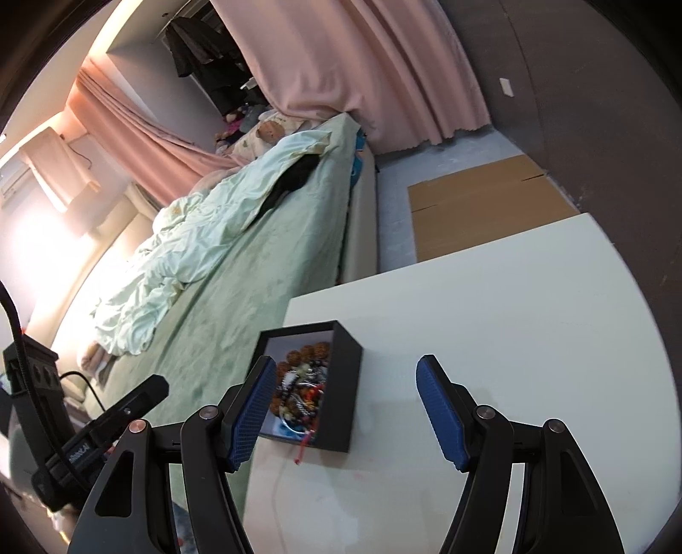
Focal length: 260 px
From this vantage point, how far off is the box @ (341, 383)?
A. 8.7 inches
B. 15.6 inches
A. 8.7 inches
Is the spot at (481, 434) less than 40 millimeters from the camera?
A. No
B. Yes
A. No
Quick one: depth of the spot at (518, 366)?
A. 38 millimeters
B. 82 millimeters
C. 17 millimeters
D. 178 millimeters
D. 178 millimeters
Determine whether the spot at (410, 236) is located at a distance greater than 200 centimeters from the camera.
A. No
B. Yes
A. No
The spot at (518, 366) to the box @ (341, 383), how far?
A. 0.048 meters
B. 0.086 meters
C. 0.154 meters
C. 0.154 meters
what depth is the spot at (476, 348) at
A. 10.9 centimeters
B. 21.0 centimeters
B. 21.0 centimeters
